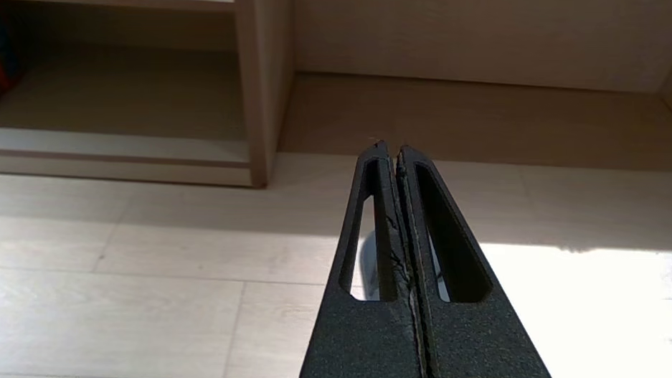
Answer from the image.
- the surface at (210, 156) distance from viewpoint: 40.2 inches
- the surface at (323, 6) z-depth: 51.0 inches
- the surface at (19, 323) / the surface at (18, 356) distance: 2.5 inches
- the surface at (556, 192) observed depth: 42.6 inches
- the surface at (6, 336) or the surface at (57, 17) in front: the surface at (6, 336)
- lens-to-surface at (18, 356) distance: 30.2 inches
